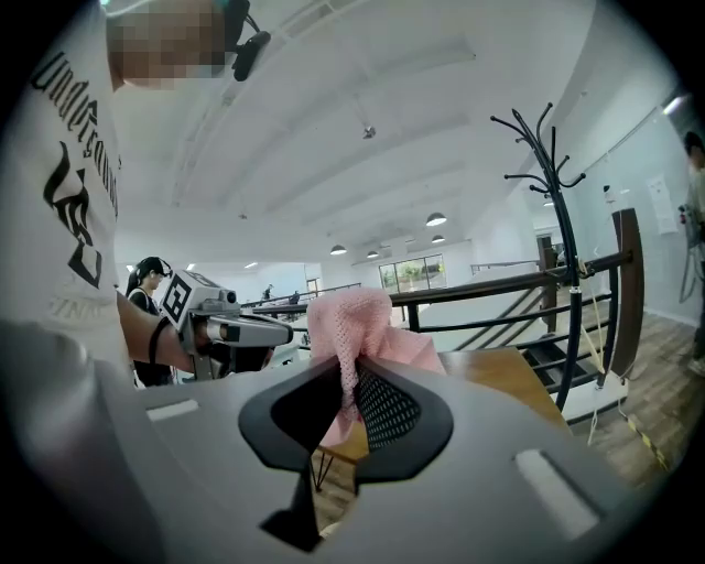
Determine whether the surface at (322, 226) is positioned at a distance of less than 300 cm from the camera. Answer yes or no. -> no
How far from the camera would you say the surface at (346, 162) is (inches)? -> ~123.1 in
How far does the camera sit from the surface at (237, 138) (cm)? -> ~185.5 cm
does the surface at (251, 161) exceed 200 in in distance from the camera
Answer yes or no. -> no
